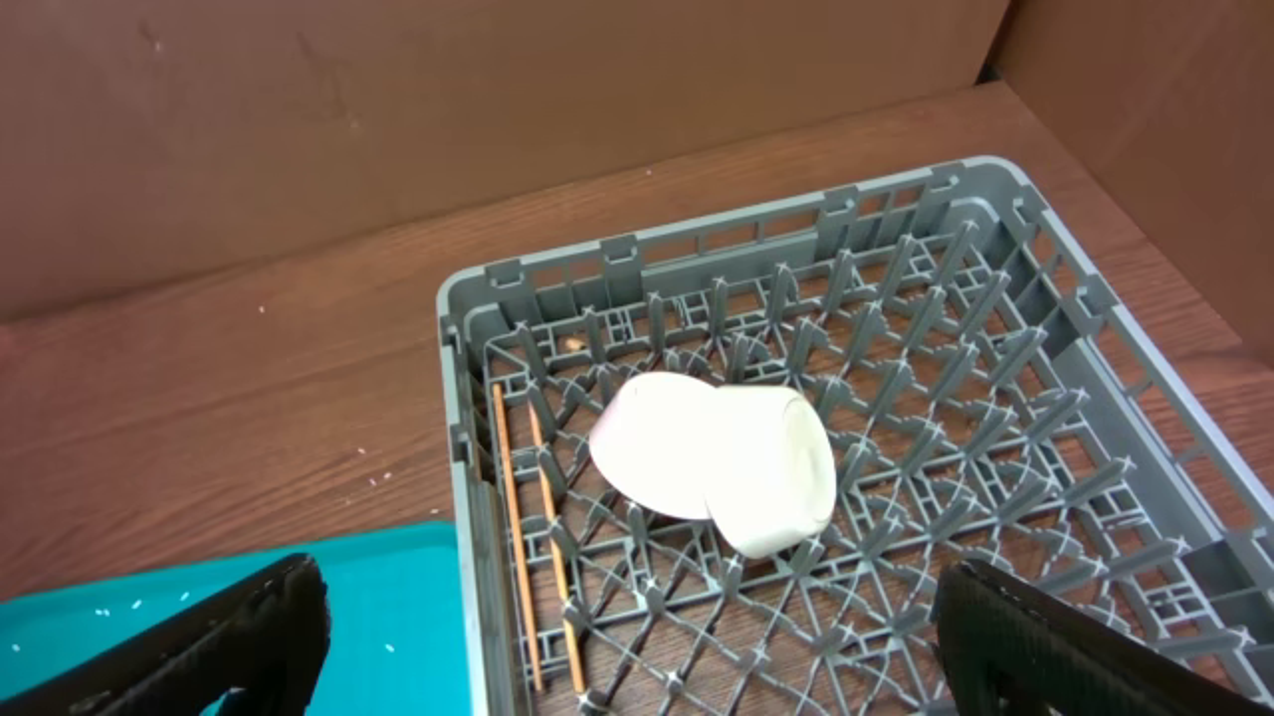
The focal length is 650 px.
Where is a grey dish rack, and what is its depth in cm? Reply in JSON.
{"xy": [900, 291], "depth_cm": 58.5}
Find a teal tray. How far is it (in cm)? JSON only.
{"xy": [395, 673], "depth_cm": 46.0}
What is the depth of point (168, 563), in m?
0.519
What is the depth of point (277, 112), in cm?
54.8
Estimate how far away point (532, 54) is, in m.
0.564
